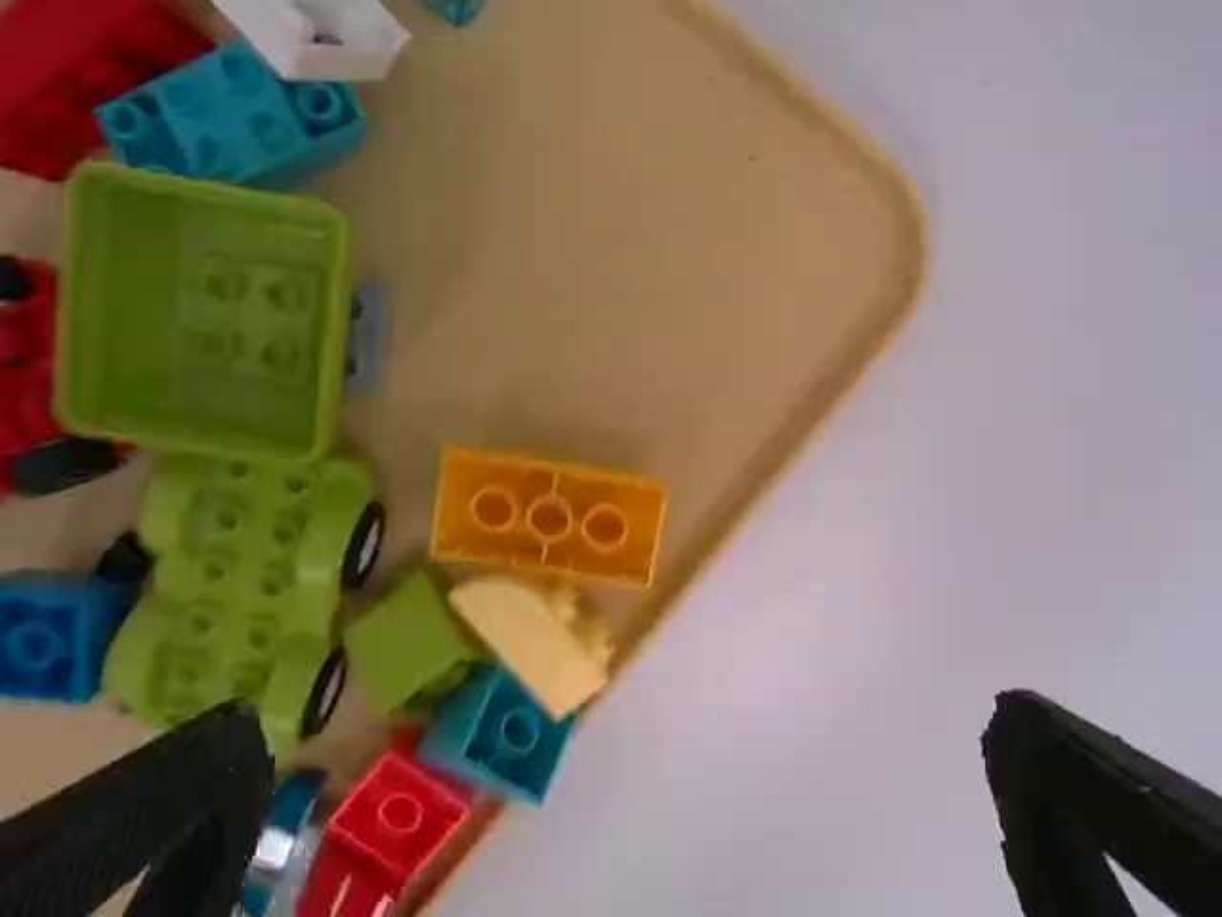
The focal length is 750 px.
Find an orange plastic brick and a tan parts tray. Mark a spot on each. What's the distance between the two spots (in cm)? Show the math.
Orange plastic brick: at (550, 518), depth ~ 21.8 cm
Tan parts tray: at (764, 113), depth ~ 22.2 cm
Gap across the image ~ 13.6 cm
Depth gap = 22.2 - 21.8 = 0.4 cm
Total distance = sqrt(gap across the image**2 + depth gap**2) = sqrt(13.6**2 + 0.4**2) = 13.6 cm
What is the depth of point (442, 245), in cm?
22.6
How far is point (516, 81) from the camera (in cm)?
21.9
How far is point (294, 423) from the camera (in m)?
0.196
